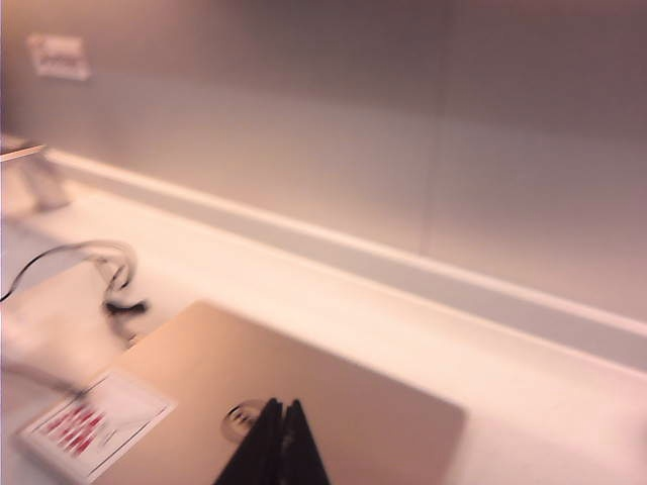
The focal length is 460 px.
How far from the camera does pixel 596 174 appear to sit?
0.439m

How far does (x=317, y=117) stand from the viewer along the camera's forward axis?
0.566 meters

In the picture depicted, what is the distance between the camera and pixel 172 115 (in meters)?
0.694

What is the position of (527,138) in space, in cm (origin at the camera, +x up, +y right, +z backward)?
(10.1, 19.5, -45.6)

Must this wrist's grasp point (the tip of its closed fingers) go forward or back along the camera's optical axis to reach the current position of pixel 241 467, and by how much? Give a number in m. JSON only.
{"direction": "back", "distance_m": 0.018}

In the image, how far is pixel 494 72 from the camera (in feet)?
1.454

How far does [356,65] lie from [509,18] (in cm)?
16.2

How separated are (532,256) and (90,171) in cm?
76.0

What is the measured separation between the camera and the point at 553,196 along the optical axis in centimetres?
46.8

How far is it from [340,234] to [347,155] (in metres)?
0.116

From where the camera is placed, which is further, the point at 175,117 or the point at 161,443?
the point at 175,117

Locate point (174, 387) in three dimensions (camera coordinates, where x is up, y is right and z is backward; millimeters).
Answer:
(-137, -144, -430)

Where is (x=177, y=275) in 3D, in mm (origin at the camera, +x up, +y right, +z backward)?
(-47, -208, -631)

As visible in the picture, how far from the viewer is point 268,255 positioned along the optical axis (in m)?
0.681

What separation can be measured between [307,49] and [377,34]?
89mm

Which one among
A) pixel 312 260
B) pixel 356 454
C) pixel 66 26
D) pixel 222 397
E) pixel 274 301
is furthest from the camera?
pixel 66 26

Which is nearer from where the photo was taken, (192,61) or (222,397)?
(222,397)

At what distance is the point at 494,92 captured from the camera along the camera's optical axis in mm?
451

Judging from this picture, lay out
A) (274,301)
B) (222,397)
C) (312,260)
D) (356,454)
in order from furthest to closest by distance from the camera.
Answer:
1. (312,260)
2. (274,301)
3. (222,397)
4. (356,454)

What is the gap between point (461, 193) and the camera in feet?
1.694

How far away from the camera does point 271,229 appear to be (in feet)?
2.217

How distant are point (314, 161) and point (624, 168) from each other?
1.116 ft

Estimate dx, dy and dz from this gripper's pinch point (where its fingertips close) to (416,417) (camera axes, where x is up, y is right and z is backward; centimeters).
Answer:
(-11.8, 8.5, -30.9)

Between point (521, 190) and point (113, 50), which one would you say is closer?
point (521, 190)

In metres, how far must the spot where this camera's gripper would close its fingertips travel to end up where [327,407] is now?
0.336

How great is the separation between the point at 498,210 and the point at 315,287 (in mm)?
249

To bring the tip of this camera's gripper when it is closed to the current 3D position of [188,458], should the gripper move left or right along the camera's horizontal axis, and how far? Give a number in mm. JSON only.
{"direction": "left", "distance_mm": 103}
